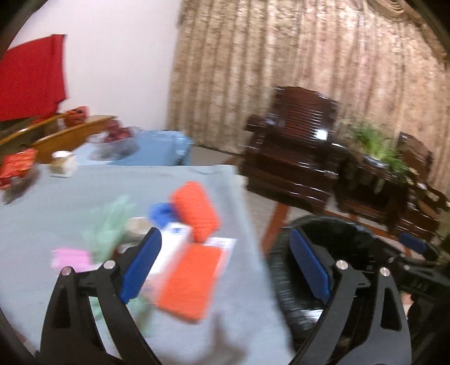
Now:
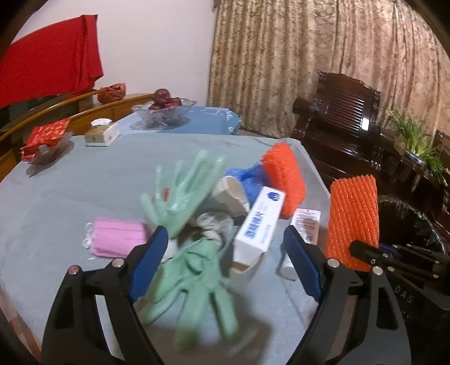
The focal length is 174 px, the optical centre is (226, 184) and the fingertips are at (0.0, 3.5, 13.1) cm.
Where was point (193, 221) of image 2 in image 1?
[119, 249]
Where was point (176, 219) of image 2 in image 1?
[104, 249]
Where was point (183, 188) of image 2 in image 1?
[107, 226]
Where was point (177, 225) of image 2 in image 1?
[105, 252]
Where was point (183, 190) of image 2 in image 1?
[107, 227]
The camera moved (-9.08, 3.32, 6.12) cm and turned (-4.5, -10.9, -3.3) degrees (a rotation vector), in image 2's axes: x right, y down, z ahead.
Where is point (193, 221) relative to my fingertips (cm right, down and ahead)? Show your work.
Match in image 1: (119, 249)
Lens distortion: too large to triangulate
Estimated depth ~ 19.9 cm
Right of the camera ~ -3.9 cm
Down from the camera ~ 4.4 cm
From the fingertips = (right, down, depth) - fingertips = (-3.9, 4.4, 19.9) - (0.0, 3.5, 13.1) = (-3.9, 0.9, 6.8) cm
Would the fingertips close on that exact spot? no
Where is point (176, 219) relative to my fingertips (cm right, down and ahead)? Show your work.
Match in image 1: (104, 249)
Lens distortion: too large to triangulate
Estimated depth ~ 16.8 cm
Right of the camera ~ -5.1 cm
Down from the camera ~ 3.5 cm
From the fingertips = (right, down, depth) - fingertips = (-5.1, 3.5, 16.8) - (0.0, 3.5, 13.1) = (-5.1, 0.0, 3.7) cm
Would the fingertips close on that exact spot? no
